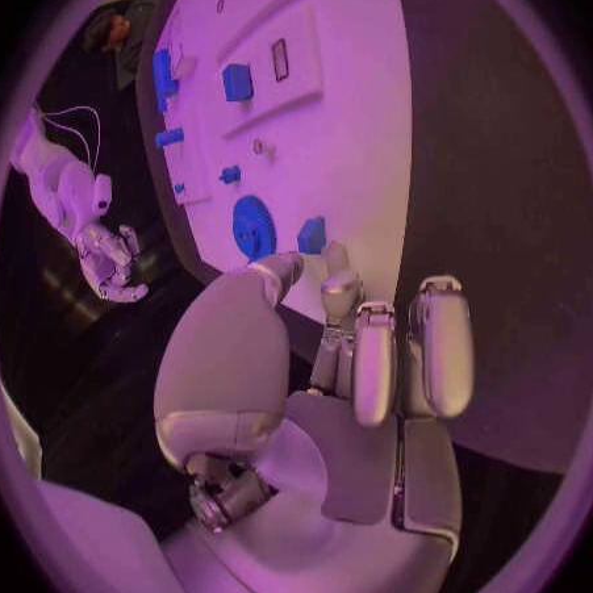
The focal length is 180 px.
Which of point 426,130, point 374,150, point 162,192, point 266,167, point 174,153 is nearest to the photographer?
point 426,130

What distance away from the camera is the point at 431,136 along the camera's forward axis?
0.202 ft

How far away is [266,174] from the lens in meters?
0.143

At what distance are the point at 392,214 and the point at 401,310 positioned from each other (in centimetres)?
6.1

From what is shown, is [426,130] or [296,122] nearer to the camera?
[426,130]

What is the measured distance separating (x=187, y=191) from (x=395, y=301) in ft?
1.033

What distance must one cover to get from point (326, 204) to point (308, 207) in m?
0.017

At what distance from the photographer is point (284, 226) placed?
0.525 feet

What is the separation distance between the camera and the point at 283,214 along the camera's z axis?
0.507 feet

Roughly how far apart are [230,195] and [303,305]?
137 millimetres

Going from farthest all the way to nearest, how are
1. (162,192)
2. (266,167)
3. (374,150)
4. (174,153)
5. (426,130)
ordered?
(162,192), (174,153), (266,167), (374,150), (426,130)

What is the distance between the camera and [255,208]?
15.8cm

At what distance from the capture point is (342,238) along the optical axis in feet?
0.420

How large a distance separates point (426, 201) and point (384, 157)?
0.033m

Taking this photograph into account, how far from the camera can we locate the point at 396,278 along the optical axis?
11.5cm

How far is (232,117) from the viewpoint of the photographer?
0.127m

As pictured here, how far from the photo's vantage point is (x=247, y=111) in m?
0.113

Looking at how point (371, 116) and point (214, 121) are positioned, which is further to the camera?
point (214, 121)

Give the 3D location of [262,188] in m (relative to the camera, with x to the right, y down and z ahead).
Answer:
(-0.033, -0.082, 0.155)

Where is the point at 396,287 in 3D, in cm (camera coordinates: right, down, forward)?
(7.4, -0.5, 11.8)

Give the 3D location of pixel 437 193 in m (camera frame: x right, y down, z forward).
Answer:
(0.080, -0.047, 0.075)

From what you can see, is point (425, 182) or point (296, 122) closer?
point (425, 182)
